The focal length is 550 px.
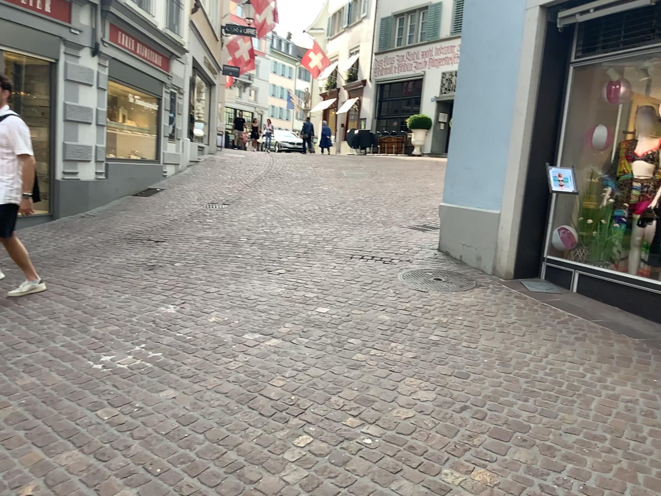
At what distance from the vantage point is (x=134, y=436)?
2.52m

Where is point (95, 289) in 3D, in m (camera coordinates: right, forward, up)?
(-2.05, 4.90, -0.37)

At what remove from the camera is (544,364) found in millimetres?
3408

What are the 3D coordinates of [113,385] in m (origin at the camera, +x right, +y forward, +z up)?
(-1.18, 3.06, -0.76)

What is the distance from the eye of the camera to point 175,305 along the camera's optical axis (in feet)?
14.7

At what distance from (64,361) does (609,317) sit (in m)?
4.08

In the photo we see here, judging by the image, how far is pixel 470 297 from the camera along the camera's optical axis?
4.84 m

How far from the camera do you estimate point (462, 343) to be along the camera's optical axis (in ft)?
12.2

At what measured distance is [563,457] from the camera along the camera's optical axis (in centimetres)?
238

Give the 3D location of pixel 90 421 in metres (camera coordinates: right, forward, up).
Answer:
(-1.14, 2.67, -0.84)

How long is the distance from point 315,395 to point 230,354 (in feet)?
2.61

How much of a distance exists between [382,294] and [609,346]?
180cm

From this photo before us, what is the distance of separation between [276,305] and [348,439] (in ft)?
6.84

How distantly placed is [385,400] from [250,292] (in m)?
2.21

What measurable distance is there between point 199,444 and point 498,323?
2.58 meters

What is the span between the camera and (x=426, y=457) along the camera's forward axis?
7.70 ft

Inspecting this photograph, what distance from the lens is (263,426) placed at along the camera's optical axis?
2.61 meters

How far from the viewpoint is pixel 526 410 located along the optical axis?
2.79 meters
